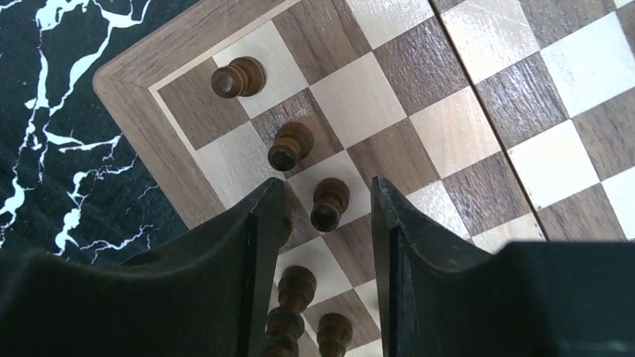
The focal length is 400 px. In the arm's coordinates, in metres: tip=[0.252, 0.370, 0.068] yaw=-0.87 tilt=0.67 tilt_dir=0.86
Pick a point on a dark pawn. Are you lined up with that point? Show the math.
Dark pawn: pixel (240, 77)
Spot straight below the gripper: (334, 168)
Error right in the image ≈ -0.030 m
Error up in the image ≈ 0.040 m
Image right, in the arm's axes = (cos(yaw), sin(yaw)) = (cos(-0.87), sin(-0.87)) = (0.645, -0.764)
Image up, in the arm's axes = (-sin(yaw), cos(yaw)) = (0.764, 0.645)
Move = error right · image right + error up · image up = -0.030 · (0.645, -0.764) + 0.040 · (0.764, 0.645) = (0.011, 0.049) m
Goal = tip + move = (0.252, 0.370) + (0.011, 0.049) = (0.263, 0.419) m
Distance to move = √(0.011² + 0.049²) = 0.050 m
Lined up (within 0.02 m)? 0.050 ≥ 0.02, so no
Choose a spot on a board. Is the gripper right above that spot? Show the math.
Board: pixel (441, 39)
Spot straight below the gripper: (334, 168)
Error right in the image ≈ 0.043 m
Error up in the image ≈ 0.054 m
Image right, in the arm's axes = (cos(yaw), sin(yaw)) = (cos(-0.87), sin(-0.87)) = (0.645, -0.764)
Image up, in the arm's axes = (-sin(yaw), cos(yaw)) = (0.764, 0.645)
Move = error right · image right + error up · image up = 0.043 · (0.645, -0.764) + 0.054 · (0.764, 0.645) = (0.069, 0.002) m
Goal = tip + move = (0.252, 0.370) + (0.069, 0.002) = (0.321, 0.372) m
Distance to move = √(0.069² + 0.002²) = 0.069 m
Lined up (within 0.02 m)? 0.069 ≥ 0.02, so no
